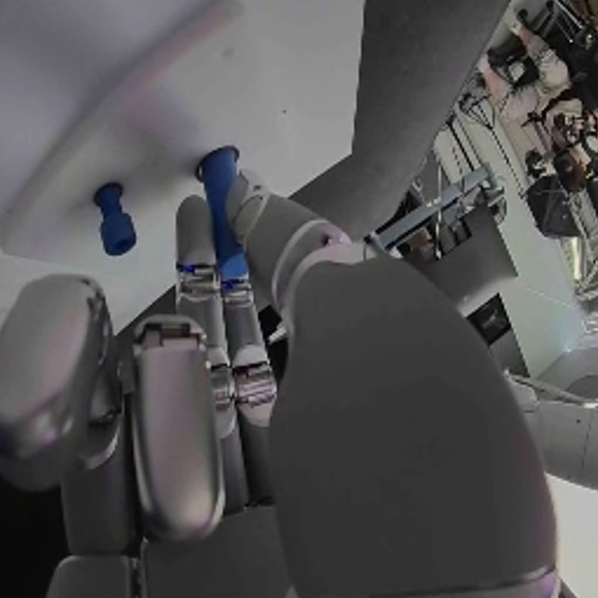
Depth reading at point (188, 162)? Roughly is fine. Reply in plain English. Point (188, 162) sits about 13 cm away.
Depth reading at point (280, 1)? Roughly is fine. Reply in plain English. Point (280, 1) sits about 9 cm away.
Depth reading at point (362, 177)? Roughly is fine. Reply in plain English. Point (362, 177) sits about 31 cm away.
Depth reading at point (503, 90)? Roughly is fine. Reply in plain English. Point (503, 90) sits about 205 cm away.
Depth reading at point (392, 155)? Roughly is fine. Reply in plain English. Point (392, 155) sits about 31 cm away.
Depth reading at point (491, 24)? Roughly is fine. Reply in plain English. Point (491, 24) sits about 17 cm away.
